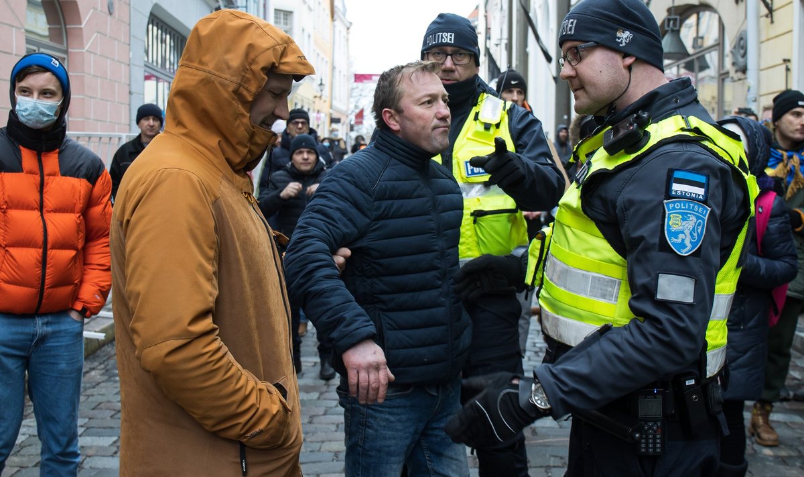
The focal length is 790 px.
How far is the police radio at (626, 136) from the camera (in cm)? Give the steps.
Edges: (602, 148), (651, 121)
True size ≈ 15.5 cm
Apparent size = √((651 - 602)² + (148 - 121)²) = 56 px
Depth = focal length × true size / apparent size = 790 × 15.5 / 56 = 218.7 cm
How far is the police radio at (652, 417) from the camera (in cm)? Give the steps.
Edges: (649, 389), (652, 455)
True size ≈ 19.1 cm
Apparent size = √((652 - 649)² + (455 - 389)²) = 66 px
Depth = focal length × true size / apparent size = 790 × 19.1 / 66 = 228.6 cm
